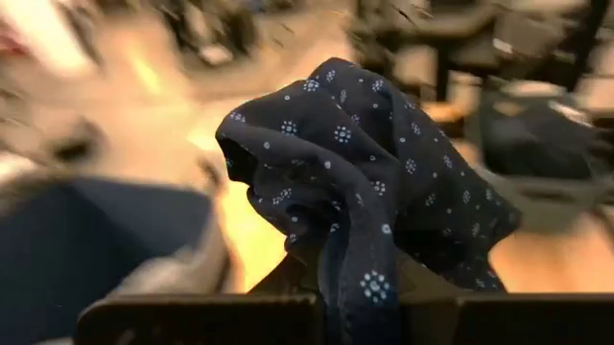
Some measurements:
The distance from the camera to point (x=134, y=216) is 397 mm.
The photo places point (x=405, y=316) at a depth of 53 mm.
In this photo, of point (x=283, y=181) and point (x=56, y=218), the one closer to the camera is point (x=283, y=181).
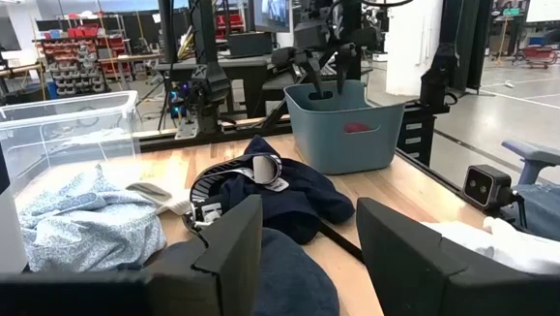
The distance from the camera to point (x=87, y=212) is 347 mm.
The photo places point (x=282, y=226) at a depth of 416 mm.
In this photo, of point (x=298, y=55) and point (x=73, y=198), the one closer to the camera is point (x=73, y=198).
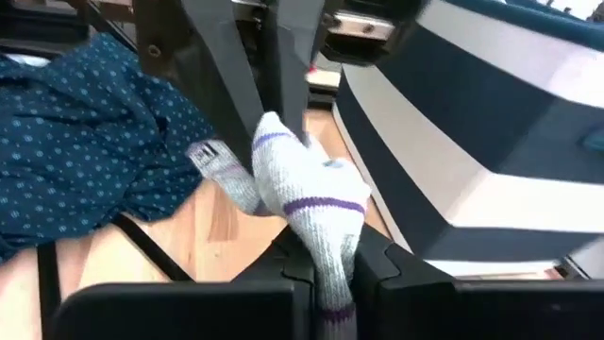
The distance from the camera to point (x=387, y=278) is 59 mm.
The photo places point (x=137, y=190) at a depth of 297 mm.
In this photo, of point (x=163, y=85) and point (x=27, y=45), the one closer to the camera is point (x=163, y=85).
